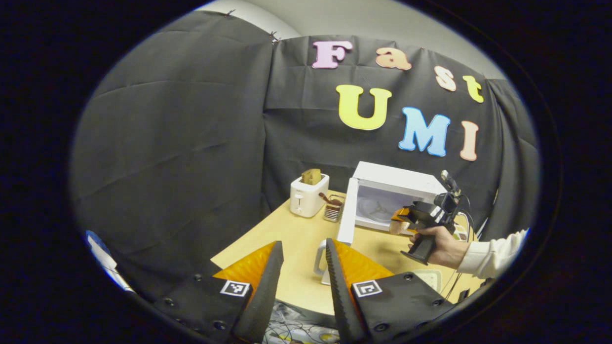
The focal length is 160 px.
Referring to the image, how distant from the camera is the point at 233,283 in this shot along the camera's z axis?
0.198 ft

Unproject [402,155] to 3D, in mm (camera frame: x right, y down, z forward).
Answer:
(643, -127, 900)

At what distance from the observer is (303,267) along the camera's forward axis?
432 mm

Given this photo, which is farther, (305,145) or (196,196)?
(305,145)

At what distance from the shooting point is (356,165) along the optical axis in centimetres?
100.3

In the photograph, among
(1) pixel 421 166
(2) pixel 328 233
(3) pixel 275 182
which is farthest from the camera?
(3) pixel 275 182

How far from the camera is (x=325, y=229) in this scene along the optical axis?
64.5 cm

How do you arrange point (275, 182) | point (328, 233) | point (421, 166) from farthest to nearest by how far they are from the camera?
1. point (275, 182)
2. point (421, 166)
3. point (328, 233)

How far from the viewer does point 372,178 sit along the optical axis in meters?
0.58

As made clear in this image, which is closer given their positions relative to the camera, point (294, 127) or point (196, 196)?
point (196, 196)

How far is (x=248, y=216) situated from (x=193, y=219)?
0.45 metres

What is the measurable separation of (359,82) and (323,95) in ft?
0.87

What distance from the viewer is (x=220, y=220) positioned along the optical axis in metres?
0.81

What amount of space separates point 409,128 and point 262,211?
126.8 cm

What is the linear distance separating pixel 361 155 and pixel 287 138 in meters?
0.51

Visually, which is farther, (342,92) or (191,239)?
(342,92)

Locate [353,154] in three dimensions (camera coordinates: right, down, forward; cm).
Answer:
(31.1, -13.3, 99.0)

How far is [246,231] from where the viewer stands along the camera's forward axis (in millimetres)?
1023

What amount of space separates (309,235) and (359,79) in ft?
3.48

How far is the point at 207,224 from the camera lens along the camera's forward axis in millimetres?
727

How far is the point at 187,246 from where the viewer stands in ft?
1.93

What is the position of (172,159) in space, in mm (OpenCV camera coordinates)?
(-595, -68, 517)

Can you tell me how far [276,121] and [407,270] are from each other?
1.18 meters
